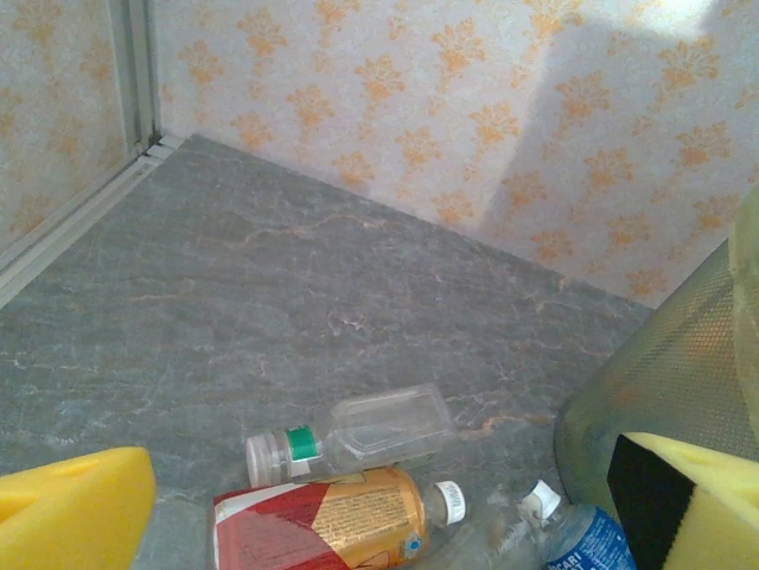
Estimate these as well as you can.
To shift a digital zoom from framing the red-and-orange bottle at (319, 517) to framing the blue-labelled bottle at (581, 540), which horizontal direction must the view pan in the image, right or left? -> right
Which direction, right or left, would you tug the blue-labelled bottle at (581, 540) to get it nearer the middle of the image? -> left
